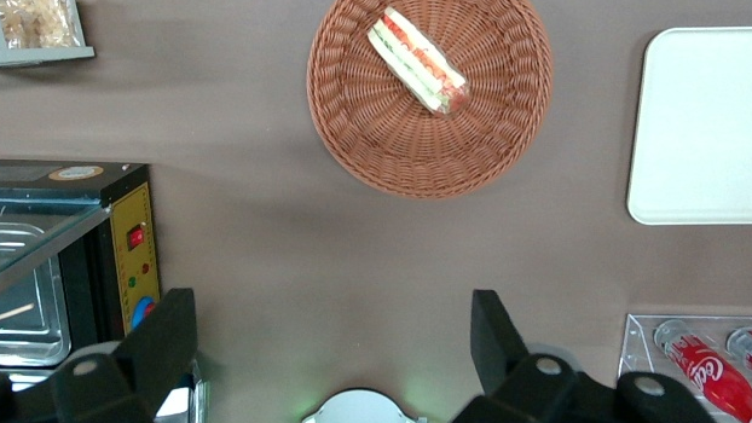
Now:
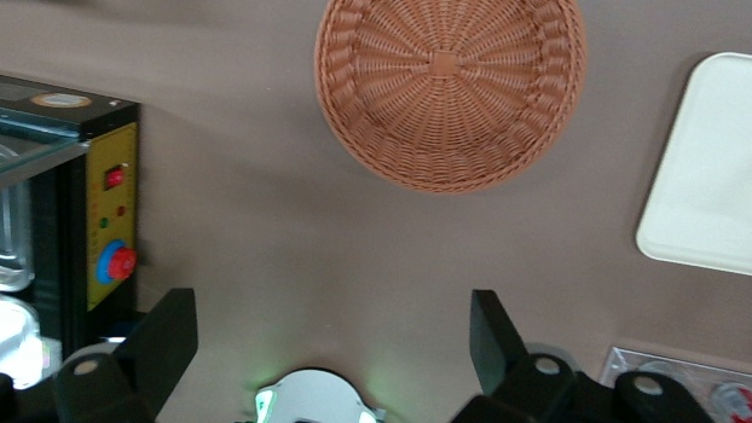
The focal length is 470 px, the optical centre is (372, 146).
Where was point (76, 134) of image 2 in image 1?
[98, 201]
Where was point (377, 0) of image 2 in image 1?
[355, 33]
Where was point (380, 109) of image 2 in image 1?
[374, 131]
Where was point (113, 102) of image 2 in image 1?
[124, 166]
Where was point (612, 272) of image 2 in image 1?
[613, 244]
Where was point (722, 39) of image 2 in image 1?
[665, 17]
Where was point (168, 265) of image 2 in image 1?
[196, 314]
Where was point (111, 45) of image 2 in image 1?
[114, 114]
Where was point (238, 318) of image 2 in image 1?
[271, 353]
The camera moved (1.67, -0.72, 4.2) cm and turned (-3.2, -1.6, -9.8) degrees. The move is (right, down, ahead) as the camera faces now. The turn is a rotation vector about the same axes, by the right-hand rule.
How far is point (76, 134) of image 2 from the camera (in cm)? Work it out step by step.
In image 1: (98, 201)
Lens distortion: small
Without the rotation = (98, 201) rotated by (3.2, 1.6, 9.8) degrees = (113, 129)
Shift in x = 113 - 76 = 37 px
Pixels from centre = 113 - 372 = -259 px
Depth = (focal length * move right - pixels from centre * move ahead) / shift = (470 * 1.67 - (-259) * 4.2) / 37 = (784.9 - (-1087.8)) / 37 = 1872.7 / 37 = 50.6 cm
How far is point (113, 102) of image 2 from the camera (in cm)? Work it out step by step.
In image 1: (124, 166)
Lens distortion: small
Without the rotation = (124, 166) rotated by (3.2, 1.6, 9.8) degrees = (143, 99)
Shift in x = 143 - 113 = 30 px
Pixels from centre = 143 - 372 = -229 px
Depth = (focal length * move right - pixels from centre * move ahead) / shift = (470 * 1.67 - (-229) * 4.2) / 30 = (784.9 - (-961.8)) / 30 = 1746.7 / 30 = 58.2 cm
